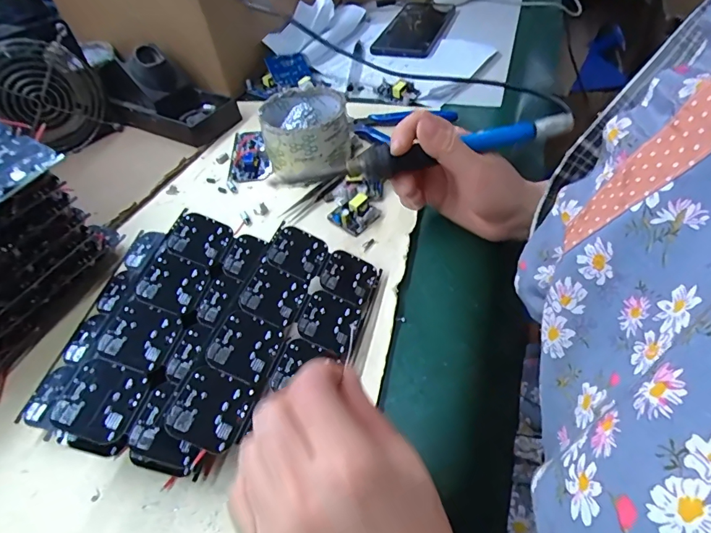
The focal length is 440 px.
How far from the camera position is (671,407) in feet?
0.420

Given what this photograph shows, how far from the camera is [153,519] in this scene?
0.237 metres

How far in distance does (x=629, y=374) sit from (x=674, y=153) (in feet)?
0.313

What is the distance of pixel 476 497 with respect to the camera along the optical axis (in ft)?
0.840

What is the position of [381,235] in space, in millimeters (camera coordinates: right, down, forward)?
(21, -26, 358)

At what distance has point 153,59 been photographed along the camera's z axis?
45.9 cm

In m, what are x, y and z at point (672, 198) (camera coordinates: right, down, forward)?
(0.131, -0.028, 0.180)

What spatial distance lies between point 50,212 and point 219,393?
188 mm

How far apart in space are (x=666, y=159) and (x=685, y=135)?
1.1cm

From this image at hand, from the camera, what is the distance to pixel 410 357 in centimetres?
28.5

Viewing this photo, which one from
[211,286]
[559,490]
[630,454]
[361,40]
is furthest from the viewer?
[361,40]

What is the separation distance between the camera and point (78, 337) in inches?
11.85

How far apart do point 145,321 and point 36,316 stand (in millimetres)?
119

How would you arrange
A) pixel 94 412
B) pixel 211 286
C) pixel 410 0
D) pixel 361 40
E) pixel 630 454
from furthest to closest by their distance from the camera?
pixel 410 0 > pixel 361 40 > pixel 211 286 > pixel 94 412 > pixel 630 454

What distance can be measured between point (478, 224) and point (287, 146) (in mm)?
180

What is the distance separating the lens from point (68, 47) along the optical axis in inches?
17.59

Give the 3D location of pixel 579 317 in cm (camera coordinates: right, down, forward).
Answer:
(11.0, 2.5, 21.4)

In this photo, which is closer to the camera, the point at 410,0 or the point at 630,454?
the point at 630,454

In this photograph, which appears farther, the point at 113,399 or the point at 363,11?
the point at 363,11

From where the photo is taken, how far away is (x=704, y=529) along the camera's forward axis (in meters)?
0.107

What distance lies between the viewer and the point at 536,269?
268 mm

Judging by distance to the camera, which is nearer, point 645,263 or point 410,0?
point 645,263

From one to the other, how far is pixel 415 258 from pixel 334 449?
199 millimetres
